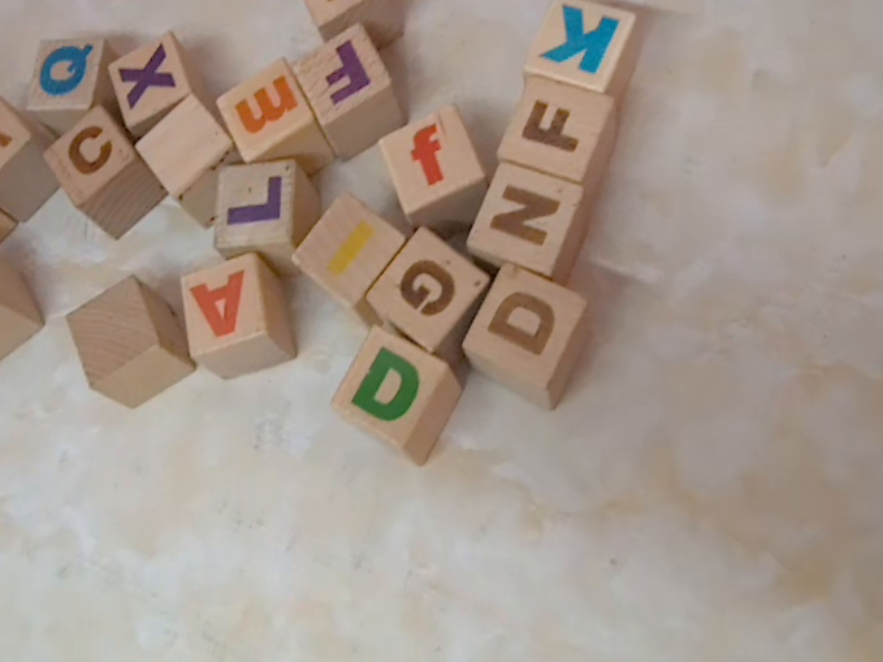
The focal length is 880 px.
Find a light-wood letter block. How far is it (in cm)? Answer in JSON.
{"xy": [131, 344], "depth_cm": 30.5}
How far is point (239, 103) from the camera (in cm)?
32.1
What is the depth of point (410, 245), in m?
0.287
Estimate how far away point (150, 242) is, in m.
0.351
